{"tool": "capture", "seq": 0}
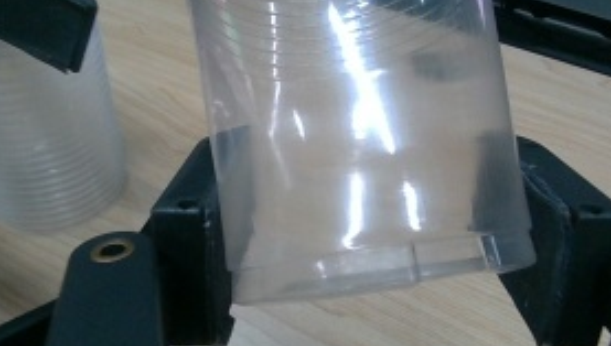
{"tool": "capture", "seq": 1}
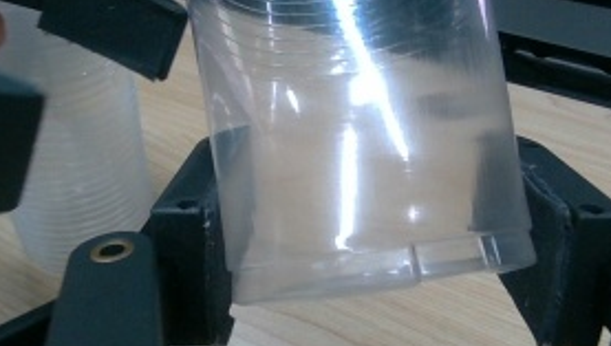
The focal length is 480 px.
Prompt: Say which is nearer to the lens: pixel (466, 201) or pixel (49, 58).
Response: pixel (466, 201)

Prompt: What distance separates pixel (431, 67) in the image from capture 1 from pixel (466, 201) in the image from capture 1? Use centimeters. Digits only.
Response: 2.1

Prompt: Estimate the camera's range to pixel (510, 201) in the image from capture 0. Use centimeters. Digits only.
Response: 7.7

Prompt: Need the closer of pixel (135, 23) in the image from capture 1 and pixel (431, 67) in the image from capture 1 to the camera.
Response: pixel (431, 67) in the image from capture 1

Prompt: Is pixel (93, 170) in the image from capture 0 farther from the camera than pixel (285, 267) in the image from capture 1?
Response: yes

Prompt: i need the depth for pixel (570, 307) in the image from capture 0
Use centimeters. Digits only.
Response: 7.8

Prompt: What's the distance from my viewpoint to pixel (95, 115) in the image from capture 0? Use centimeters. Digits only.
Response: 22.6

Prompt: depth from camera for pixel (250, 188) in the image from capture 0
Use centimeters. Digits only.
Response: 7.5

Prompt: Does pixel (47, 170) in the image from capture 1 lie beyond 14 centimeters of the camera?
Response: yes

